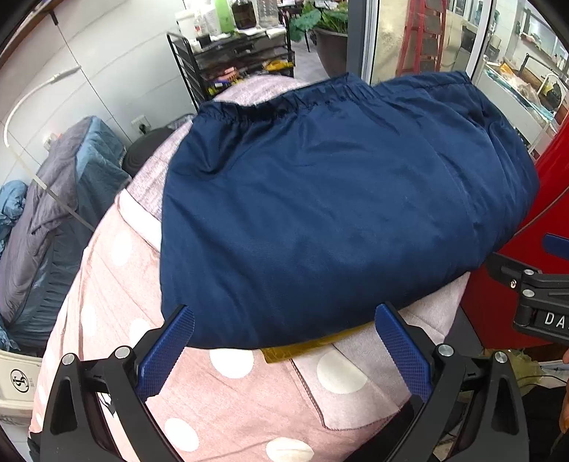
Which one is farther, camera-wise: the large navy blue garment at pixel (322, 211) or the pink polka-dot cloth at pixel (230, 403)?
The pink polka-dot cloth, by depth.

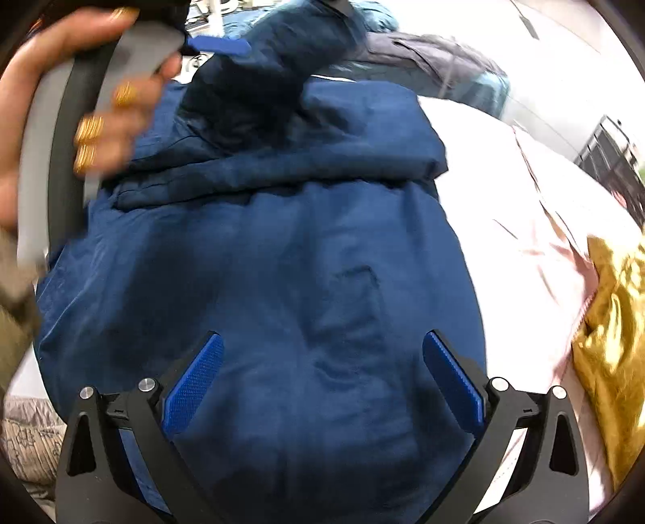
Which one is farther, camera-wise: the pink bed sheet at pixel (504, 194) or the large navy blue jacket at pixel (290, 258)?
The pink bed sheet, by depth.

